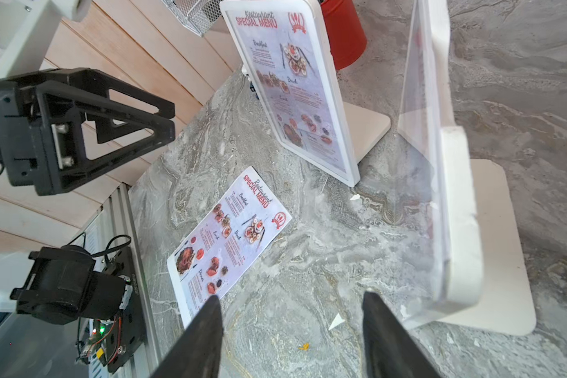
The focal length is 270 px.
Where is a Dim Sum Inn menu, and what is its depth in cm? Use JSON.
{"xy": [249, 217], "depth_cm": 42.9}
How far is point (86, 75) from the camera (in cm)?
21.5
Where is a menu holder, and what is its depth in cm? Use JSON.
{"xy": [323, 129], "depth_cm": 32.3}
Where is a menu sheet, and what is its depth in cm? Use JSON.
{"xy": [274, 33], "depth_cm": 28.0}
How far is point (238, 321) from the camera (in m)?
0.353
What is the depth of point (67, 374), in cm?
46.7
